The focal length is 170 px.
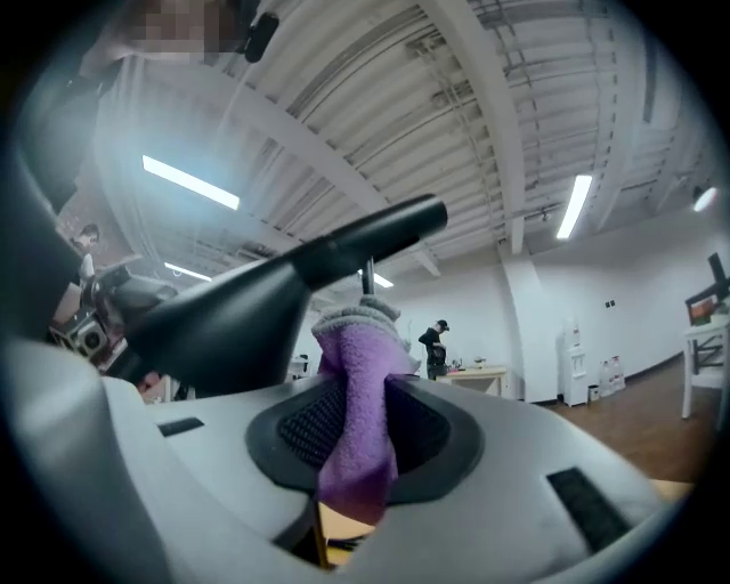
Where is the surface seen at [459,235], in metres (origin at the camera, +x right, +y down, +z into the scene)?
(1.598, -0.893, 2.669)

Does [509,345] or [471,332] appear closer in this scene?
[509,345]

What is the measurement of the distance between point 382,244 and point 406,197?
7.766 ft

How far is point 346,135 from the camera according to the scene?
4.520ft

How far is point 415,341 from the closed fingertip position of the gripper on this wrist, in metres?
3.637

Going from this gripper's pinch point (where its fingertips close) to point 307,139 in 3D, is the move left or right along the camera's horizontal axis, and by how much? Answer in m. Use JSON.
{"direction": "left", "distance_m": 0.559}

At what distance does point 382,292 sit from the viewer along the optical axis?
433.6cm

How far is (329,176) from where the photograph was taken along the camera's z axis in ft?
5.004

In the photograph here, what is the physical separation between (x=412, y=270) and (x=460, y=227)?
1594mm

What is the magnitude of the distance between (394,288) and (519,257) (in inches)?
107.72

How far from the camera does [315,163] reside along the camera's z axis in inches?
54.80

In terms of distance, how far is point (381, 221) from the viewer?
0.502 ft

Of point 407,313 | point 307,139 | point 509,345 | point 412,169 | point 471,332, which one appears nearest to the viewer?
point 307,139

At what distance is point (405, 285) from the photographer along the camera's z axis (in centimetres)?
397.1

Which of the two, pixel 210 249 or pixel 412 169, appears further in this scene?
pixel 210 249

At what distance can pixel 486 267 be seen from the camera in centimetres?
289.8

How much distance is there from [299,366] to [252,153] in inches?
223.16

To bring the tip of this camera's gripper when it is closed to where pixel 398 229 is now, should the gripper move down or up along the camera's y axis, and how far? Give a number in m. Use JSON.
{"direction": "up", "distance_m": 0.108}

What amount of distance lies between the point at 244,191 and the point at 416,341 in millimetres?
3990

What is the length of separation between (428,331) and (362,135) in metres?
2.849

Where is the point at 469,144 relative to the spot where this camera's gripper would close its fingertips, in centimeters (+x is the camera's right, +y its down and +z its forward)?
(110.6, -158.0, 123.0)

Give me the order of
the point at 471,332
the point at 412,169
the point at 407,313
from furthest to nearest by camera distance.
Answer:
the point at 407,313, the point at 471,332, the point at 412,169

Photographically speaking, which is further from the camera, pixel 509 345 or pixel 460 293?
pixel 460 293

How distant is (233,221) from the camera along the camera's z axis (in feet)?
7.112

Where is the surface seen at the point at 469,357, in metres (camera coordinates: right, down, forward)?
(1.846, 1.260, 2.667)

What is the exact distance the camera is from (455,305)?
10.218 feet

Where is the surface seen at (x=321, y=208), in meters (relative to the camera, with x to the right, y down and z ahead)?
(-0.662, -1.163, 2.335)
